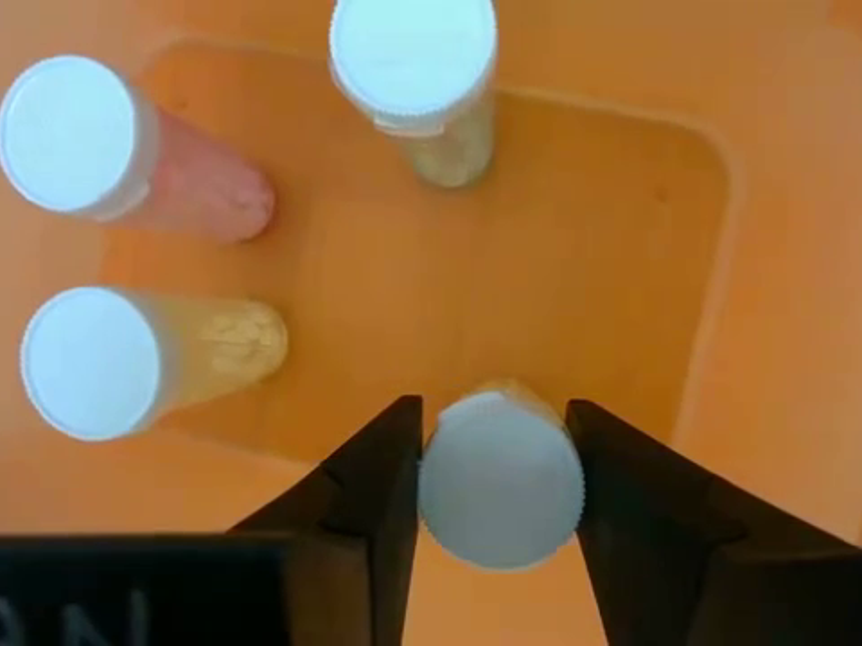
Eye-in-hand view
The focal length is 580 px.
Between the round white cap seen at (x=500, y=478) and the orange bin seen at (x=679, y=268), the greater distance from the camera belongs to the orange bin.
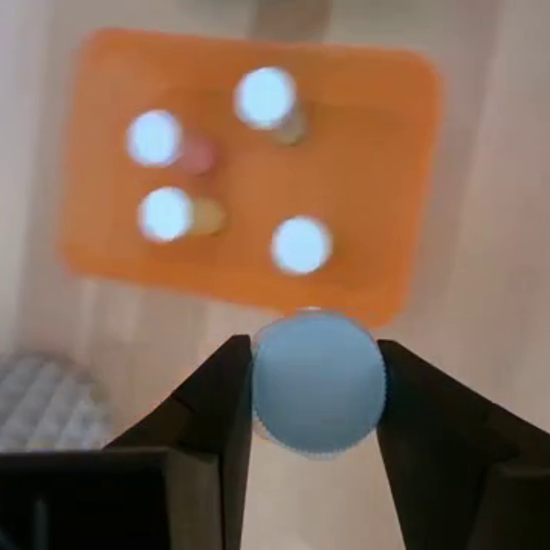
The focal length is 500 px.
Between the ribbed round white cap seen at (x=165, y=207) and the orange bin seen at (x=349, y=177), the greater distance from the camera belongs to the orange bin.
